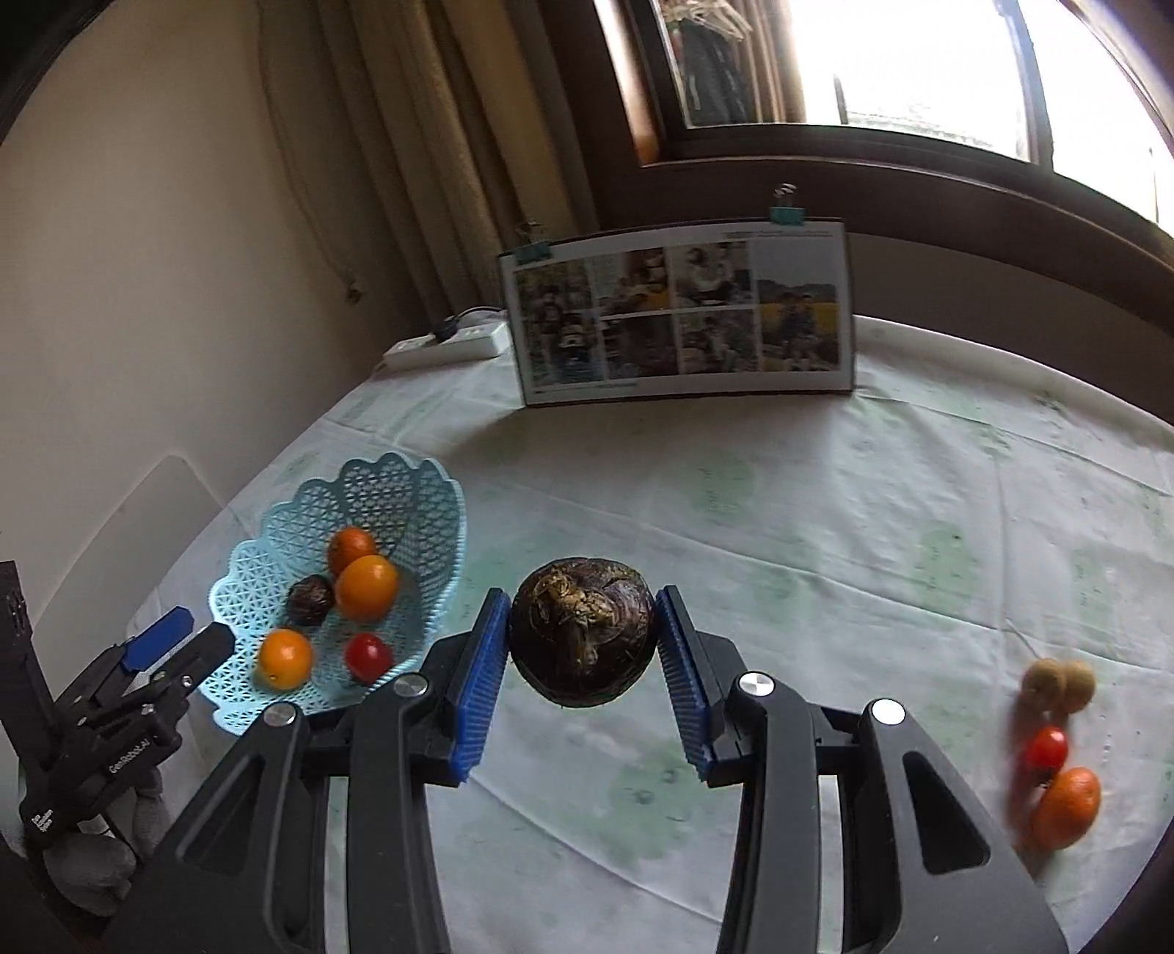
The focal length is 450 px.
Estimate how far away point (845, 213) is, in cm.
50.9
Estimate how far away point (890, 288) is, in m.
0.523
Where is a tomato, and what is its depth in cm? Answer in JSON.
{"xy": [368, 657], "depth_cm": 21.7}
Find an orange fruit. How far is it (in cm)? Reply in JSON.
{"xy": [365, 588], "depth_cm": 24.5}
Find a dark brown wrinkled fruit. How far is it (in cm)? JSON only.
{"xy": [580, 617], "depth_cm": 9.7}
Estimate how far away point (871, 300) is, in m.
0.555
